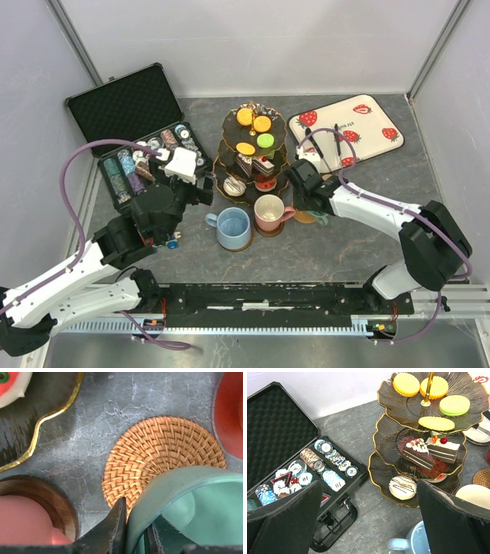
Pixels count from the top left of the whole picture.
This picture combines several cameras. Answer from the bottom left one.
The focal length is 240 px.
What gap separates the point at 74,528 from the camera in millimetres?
199

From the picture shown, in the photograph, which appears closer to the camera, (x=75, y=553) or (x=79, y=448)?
(x=75, y=553)

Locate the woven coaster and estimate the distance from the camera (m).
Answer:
(154, 449), 0.181 m

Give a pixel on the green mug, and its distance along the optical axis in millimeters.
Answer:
[213,509], 156 millimeters

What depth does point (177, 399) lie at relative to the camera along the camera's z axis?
0.18m

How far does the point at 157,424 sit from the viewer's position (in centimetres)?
17.8

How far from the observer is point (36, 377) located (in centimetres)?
15.8

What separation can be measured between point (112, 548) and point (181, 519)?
0.12 metres

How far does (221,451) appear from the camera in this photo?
176 mm

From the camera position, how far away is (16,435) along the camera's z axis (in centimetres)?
16.2

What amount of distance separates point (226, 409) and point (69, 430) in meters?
0.12

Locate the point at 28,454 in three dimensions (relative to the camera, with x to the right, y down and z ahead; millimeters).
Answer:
(-59, -5, 154)

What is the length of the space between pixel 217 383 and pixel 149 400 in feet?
0.17

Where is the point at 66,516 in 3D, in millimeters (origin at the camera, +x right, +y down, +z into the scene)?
(-46, 45, 197)

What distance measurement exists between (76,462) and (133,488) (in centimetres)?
5.0

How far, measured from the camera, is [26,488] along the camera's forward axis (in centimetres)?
19.5

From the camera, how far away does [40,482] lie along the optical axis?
0.641ft

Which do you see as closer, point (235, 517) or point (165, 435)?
point (235, 517)
